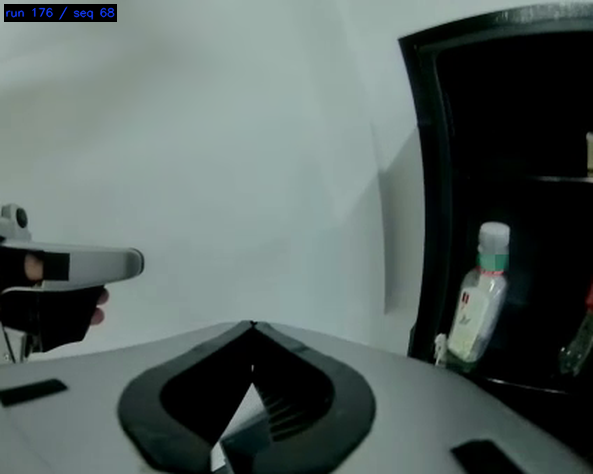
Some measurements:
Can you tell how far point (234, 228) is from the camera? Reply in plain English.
About 17.5 in from the camera.
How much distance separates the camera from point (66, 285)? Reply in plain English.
Around 3.4 in.
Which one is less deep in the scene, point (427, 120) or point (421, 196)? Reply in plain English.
Point (427, 120) is closer.
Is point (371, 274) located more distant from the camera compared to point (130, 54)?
yes
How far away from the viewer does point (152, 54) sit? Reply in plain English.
10.4 in.
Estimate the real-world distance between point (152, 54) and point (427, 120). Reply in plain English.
~19.0 in
